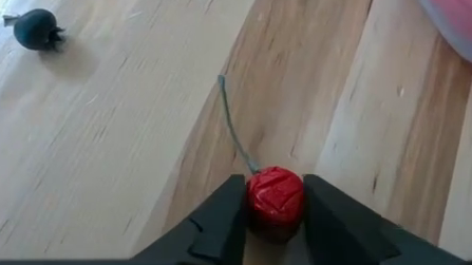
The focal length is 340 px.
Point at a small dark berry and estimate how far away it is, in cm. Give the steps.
Position in the image: (37, 29)
Opposite edges: (30, 11), (38, 50)
Span in the image = √((38 − 30)² + (50 − 11)²) = 40 px
Physical span ≈ 1.4 cm
Distance = focal length × physical span ÷ span in the image = 340 × 1.4 ÷ 40 = 11.9 cm
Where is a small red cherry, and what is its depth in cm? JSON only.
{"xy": [276, 199], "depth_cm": 9.7}
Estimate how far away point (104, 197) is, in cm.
11.1
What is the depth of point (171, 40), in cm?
13.1
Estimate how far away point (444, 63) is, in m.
0.129
